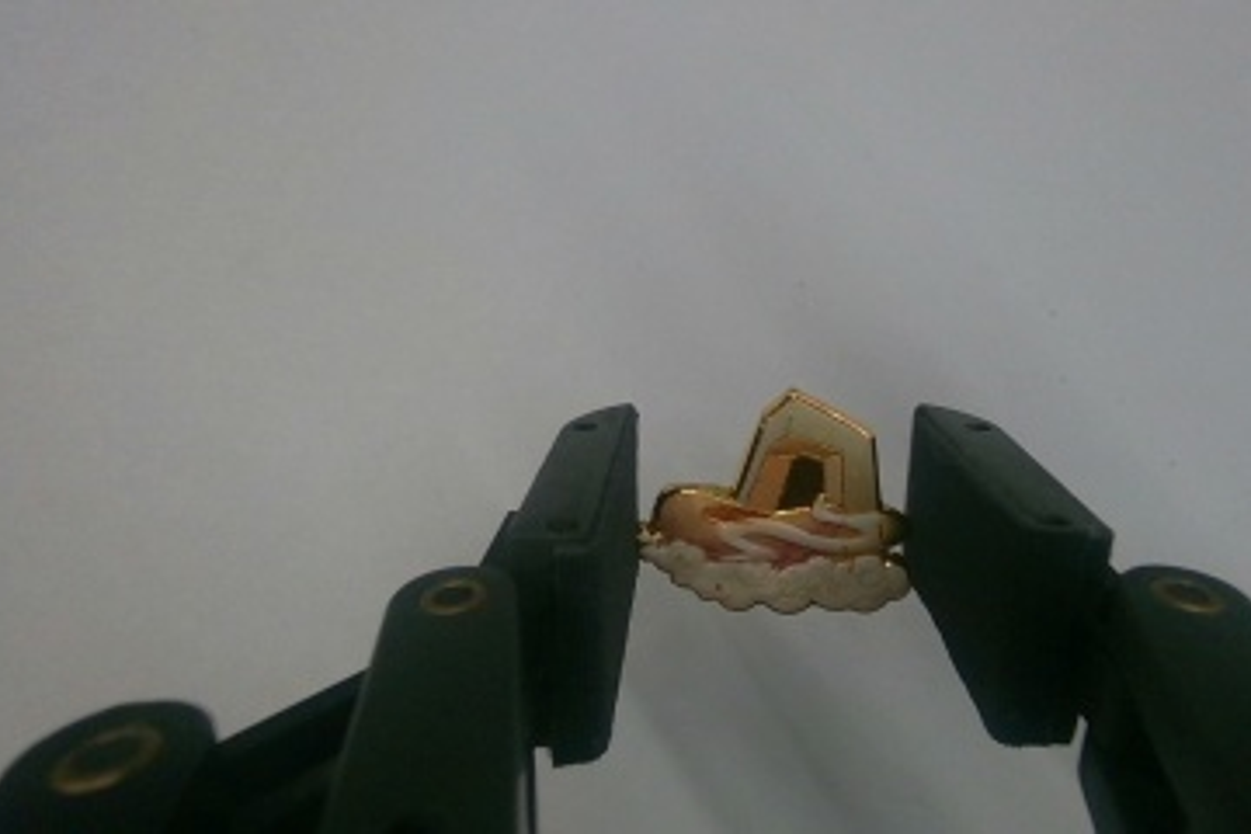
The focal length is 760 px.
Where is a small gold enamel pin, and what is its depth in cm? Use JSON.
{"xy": [780, 543], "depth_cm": 8.5}
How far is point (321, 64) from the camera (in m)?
0.18
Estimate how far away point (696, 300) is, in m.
0.17
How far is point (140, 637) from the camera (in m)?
0.14
